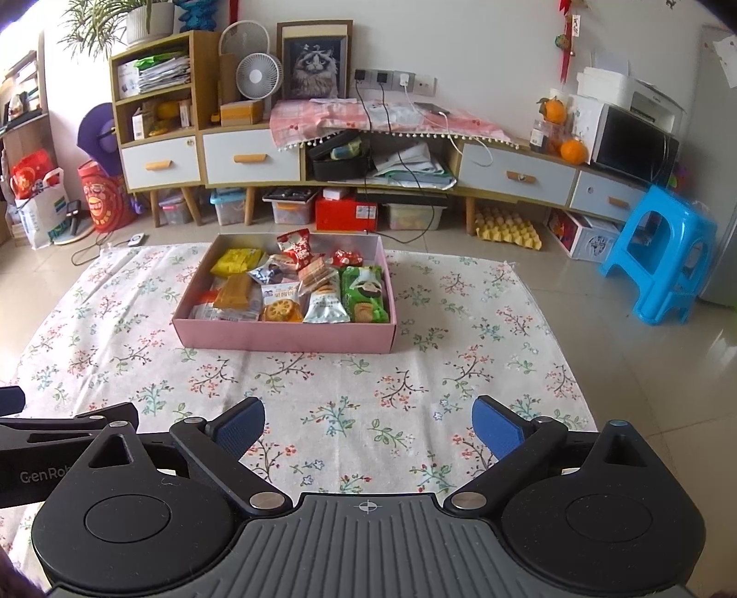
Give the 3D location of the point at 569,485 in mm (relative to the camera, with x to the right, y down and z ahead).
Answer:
(41, 34, 55)

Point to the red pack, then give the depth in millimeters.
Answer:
[297,249], 433 millimeters

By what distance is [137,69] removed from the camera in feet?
2.436

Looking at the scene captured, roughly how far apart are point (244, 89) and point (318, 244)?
888 millimetres

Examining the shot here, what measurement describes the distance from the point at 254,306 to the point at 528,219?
1.384 meters

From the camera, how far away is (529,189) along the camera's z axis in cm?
104.5

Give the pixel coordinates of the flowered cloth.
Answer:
[369,391]

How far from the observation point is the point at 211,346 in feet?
1.133

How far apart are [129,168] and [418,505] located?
1424mm

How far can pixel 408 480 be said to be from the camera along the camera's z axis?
10.24 inches

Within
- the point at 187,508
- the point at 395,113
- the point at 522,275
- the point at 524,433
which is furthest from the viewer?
the point at 522,275

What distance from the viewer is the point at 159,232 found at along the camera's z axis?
115.7 centimetres

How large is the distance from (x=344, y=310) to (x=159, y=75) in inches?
43.67

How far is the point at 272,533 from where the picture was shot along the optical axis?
0.047m

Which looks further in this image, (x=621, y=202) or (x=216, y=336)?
(x=621, y=202)

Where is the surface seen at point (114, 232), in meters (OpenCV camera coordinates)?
(-1.103, -0.371, 1.158)

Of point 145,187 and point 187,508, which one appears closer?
point 187,508

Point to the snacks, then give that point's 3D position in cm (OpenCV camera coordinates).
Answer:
[295,288], at (-8.1, -3.2, 37.3)

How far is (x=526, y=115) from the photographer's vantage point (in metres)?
1.091

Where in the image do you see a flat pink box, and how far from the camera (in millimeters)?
(286, 338), 343 millimeters

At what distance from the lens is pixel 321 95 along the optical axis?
1.066 metres
